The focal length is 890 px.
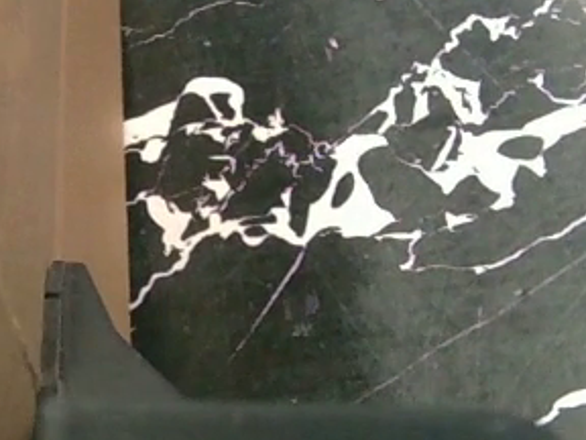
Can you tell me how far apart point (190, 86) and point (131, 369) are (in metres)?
0.18

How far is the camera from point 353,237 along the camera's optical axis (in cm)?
23.3

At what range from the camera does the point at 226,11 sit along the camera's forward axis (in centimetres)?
26.6

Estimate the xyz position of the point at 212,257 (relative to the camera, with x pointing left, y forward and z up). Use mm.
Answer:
(23, 244, -10)

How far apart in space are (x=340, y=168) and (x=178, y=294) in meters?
0.06

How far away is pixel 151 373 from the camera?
0.09m

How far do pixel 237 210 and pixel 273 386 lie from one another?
0.159 feet

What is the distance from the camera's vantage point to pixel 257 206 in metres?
0.24

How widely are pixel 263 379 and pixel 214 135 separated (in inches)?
2.78

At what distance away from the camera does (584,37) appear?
9.00 inches

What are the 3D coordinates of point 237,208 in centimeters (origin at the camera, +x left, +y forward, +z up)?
(1.6, 24.5, 0.3)

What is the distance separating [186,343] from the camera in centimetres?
23.9

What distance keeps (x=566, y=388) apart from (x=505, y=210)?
4.2 cm

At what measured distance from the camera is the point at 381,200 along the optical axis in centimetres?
23.3

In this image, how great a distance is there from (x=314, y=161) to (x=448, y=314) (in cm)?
5.3

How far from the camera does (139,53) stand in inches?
10.72

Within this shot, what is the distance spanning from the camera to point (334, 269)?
232 millimetres

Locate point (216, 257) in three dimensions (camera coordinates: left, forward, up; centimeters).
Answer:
(2.1, 24.3, -1.0)
